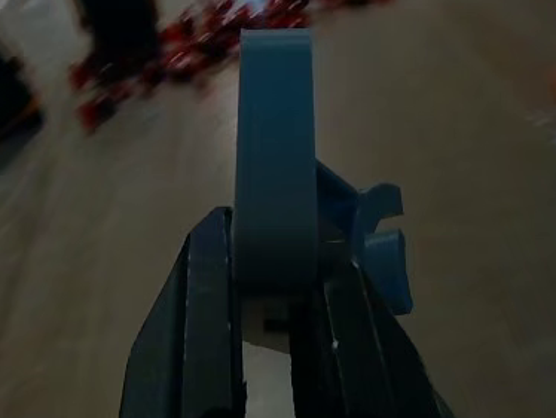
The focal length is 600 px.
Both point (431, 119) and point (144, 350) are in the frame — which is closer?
point (144, 350)

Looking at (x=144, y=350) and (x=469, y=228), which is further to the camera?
(x=469, y=228)

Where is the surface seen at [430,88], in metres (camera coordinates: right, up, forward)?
(0.089, 0.071, 0.357)

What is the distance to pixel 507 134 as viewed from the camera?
312mm

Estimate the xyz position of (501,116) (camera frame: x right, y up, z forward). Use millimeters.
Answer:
(118, 49, 325)

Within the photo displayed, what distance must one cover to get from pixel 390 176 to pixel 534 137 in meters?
0.074

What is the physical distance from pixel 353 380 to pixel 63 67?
1.513 feet

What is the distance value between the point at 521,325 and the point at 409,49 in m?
0.223

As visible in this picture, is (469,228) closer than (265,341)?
No

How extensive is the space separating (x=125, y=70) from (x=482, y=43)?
0.831 feet

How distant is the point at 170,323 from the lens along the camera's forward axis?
81mm

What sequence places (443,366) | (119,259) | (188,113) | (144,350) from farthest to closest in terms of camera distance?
(188,113), (119,259), (443,366), (144,350)

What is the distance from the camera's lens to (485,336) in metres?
0.229

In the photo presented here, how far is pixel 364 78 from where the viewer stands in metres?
0.379

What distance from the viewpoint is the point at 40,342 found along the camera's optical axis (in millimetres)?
261

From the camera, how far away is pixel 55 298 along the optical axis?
10.99 inches

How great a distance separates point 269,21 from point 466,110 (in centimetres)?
18.0

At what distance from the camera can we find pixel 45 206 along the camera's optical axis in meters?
0.336

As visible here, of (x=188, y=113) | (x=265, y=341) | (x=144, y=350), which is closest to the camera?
(x=144, y=350)

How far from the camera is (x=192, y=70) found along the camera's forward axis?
1.385 feet

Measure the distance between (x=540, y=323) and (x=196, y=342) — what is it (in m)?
0.187

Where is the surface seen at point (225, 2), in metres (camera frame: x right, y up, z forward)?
(-0.044, 0.175, 0.491)

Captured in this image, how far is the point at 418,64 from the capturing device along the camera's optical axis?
380 mm
